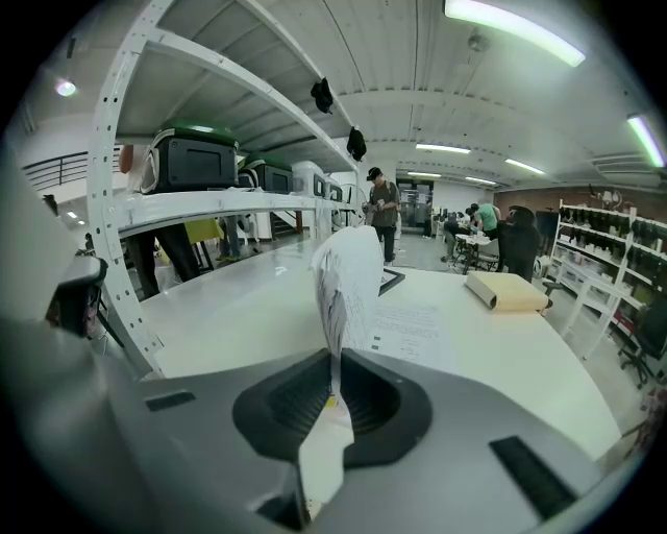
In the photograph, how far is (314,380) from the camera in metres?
0.082

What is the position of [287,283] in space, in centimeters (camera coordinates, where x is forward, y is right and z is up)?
(45.6, -14.9, -3.9)

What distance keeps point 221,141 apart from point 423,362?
764 millimetres

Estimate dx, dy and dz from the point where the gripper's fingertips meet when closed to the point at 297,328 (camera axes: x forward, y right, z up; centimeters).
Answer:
(16.7, -6.5, -5.3)

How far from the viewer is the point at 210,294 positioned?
1.843 feet

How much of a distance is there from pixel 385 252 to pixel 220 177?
2576 millimetres

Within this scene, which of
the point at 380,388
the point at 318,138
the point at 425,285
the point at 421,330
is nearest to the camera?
the point at 380,388

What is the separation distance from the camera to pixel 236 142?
403mm

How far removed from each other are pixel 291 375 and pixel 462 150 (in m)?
4.218

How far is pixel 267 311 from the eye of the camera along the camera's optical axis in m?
0.321

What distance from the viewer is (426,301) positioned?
0.340 meters

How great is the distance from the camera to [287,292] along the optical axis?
0.400m

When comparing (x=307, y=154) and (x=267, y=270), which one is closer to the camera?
(x=267, y=270)

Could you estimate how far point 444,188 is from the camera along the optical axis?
4.304 meters

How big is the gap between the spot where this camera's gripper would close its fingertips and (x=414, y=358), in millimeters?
171

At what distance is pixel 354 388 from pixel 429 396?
0.051 meters

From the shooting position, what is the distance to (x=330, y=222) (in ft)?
7.015

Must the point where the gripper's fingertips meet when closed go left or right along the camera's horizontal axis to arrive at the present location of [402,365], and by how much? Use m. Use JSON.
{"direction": "right", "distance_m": 0.043}

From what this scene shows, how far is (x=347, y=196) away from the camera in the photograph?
2342 millimetres

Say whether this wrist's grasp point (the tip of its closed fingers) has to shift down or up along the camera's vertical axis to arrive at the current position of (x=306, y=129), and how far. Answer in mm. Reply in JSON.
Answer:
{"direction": "up", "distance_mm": 840}

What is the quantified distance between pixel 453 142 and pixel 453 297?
4351 mm

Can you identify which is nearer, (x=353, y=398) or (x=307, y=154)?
(x=353, y=398)

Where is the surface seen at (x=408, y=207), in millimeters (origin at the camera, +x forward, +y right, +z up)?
(4863, 2421, 2153)

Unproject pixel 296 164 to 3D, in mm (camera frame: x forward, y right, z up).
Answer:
(854, -251, 661)

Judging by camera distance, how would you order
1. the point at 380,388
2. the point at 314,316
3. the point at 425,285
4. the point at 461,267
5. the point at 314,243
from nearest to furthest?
1. the point at 380,388
2. the point at 314,316
3. the point at 425,285
4. the point at 314,243
5. the point at 461,267

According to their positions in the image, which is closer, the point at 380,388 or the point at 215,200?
the point at 380,388

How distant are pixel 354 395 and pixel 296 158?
1.446m
